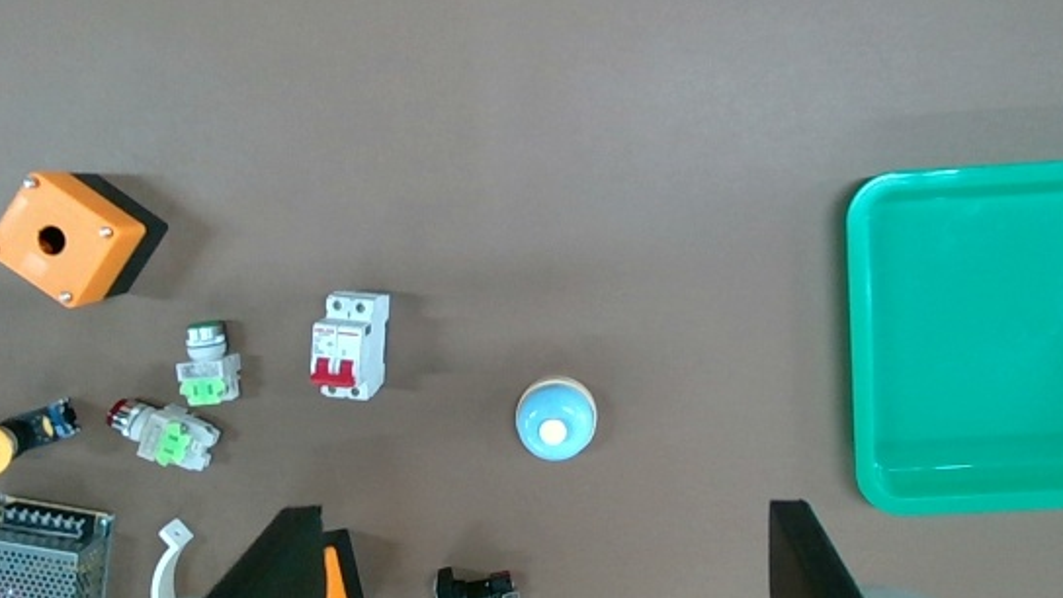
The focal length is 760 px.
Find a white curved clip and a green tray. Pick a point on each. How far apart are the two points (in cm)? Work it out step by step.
White curved clip: at (176, 532), depth ~ 61.9 cm
Green tray: at (1032, 301), depth ~ 58.6 cm
Offset across the image ~ 71.3 cm
Depth offset = 61.9 - 58.6 = 3.3 cm
Straight-line distance = sqrt(offset across the image**2 + depth offset**2) = sqrt(71.3**2 + 3.3**2) = 71.4 cm
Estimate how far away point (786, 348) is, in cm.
59.7
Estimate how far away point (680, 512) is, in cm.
61.1
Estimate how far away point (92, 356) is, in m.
0.62
